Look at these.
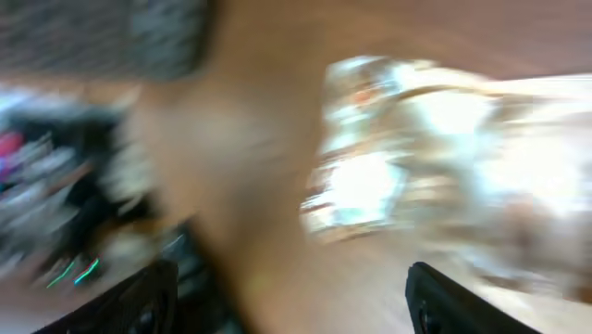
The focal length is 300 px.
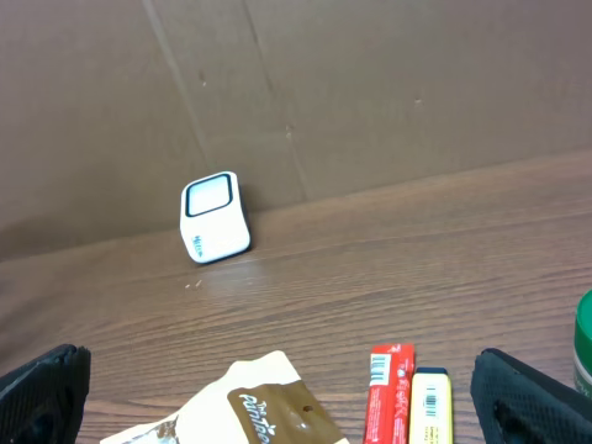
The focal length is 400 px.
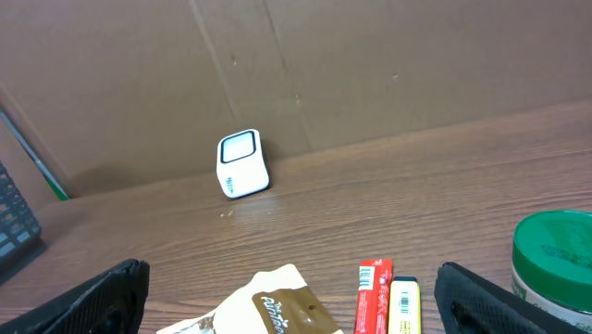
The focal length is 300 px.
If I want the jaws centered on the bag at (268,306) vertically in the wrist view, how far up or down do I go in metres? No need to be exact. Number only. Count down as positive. +0.17
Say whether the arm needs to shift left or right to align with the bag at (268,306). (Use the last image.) left
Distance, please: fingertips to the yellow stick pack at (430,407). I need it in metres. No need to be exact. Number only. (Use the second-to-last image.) 0.21
